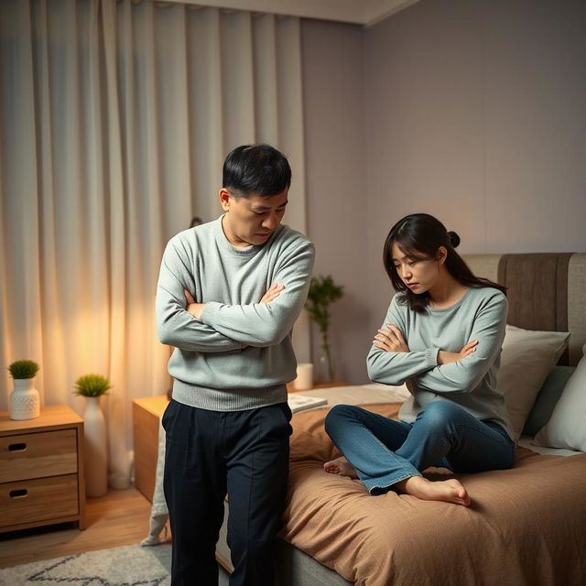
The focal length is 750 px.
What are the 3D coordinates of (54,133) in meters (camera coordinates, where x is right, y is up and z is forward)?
(-1.16, 0.77, 3.61)

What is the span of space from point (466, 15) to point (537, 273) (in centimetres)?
136

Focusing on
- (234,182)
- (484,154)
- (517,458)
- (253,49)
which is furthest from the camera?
(253,49)

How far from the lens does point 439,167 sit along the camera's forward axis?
3742 mm

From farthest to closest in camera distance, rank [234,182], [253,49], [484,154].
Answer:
[253,49]
[484,154]
[234,182]

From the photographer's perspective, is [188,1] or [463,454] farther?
[188,1]

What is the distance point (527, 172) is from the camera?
10.5 ft

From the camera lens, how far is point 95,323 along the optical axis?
3709mm

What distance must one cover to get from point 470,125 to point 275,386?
79.6 inches

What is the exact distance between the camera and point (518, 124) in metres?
3.23

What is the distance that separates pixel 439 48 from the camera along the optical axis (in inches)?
145

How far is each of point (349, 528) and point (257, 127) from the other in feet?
8.93

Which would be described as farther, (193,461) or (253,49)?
(253,49)

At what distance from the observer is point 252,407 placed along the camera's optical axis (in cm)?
199

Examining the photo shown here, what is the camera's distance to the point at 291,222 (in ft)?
13.6

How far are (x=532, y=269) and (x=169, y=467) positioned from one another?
5.55ft

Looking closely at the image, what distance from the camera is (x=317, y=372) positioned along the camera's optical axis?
4250 mm

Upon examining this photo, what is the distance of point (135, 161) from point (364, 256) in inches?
56.7

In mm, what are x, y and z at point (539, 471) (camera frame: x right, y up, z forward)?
(687, -496, 2076)

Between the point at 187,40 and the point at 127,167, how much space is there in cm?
75

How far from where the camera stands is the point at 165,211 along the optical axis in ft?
12.7

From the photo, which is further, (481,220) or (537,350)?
(481,220)

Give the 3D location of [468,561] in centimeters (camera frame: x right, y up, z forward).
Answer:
(41, -63, 175)
